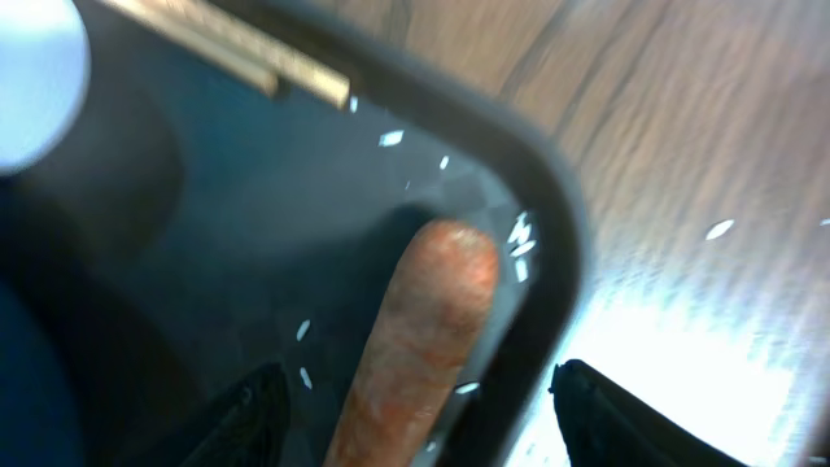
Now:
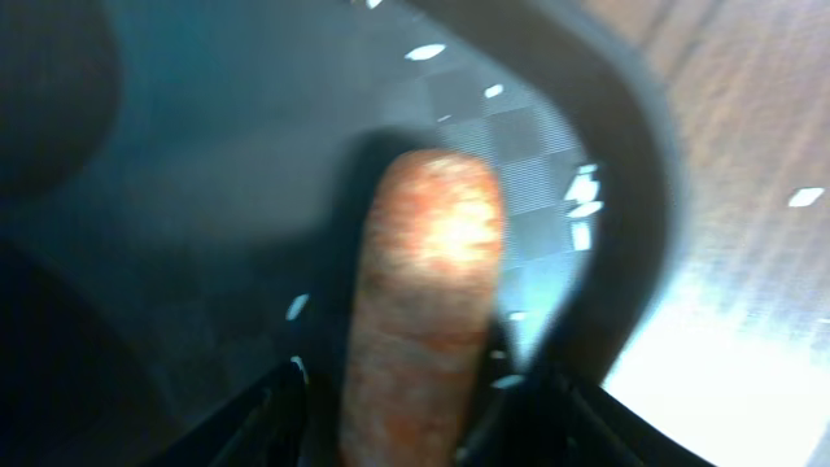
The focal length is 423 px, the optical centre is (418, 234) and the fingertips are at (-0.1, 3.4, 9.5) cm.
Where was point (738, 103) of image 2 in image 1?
[652, 155]
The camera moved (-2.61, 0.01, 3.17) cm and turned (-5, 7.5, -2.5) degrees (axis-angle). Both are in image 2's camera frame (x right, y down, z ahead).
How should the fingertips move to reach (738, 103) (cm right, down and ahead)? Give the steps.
Same point in image 1: (652, 155)
Lens distortion: small
Without the rotation = (652, 155) rotated by (5, -7.5, 2.5) degrees = (592, 131)
Shift in x = 592 - 738 = -146 px
Pixels from centre = 592 - 418 = 174 px
Depth = (focal length × move right - pixels from centre × move ahead) / shift = (423 × (-2.61) - 174 × 3.17) / (-146) = (-1104.03 - 551.58) / (-146) = -1655.61 / (-146) = 11.3 cm
Right of the camera ≈ 8.7 cm
Down from the camera ≈ -3.6 cm
From the fingertips = (right, down, depth) - fingertips = (8.7, -3.6, 11.3) - (-0.1, 3.4, 9.5) = (8.8, -7.0, 1.8) cm
Would closing now pinch that exact spot? no
